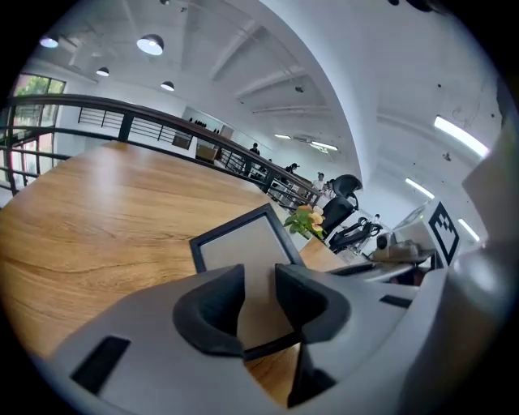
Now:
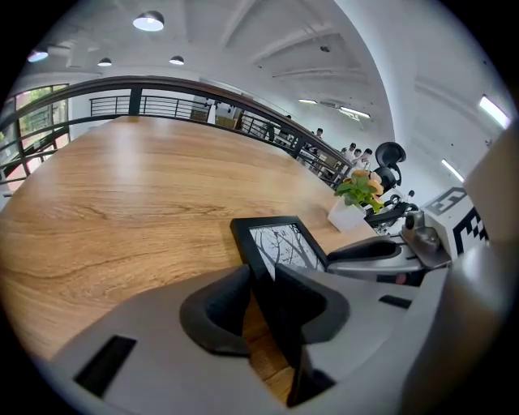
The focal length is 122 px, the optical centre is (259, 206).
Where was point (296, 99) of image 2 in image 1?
[272, 134]
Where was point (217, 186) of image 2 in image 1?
[192, 220]
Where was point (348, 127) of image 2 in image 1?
[318, 159]
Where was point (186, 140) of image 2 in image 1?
[169, 177]
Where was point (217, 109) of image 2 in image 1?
[199, 140]
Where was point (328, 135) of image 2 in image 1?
[300, 167]
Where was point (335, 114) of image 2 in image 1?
[306, 148]
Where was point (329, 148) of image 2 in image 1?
[297, 181]
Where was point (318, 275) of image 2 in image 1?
on the gripper
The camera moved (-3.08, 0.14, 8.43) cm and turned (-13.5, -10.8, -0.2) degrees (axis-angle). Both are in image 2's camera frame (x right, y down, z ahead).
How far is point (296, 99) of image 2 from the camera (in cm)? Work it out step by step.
Same point in image 1: (272, 134)
Lens distortion: too large to triangulate
Estimated depth ≈ 447.9 cm
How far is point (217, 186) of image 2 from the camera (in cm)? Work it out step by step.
Same point in image 1: (192, 220)
Lens distortion: small
With the camera's turn undone = (192, 220) rotated by (13.5, 10.8, 0.2) degrees = (219, 191)
Disparity in y = 191 − 186 = 5 px, too small to triangulate
Estimated depth ≈ 19.5 cm
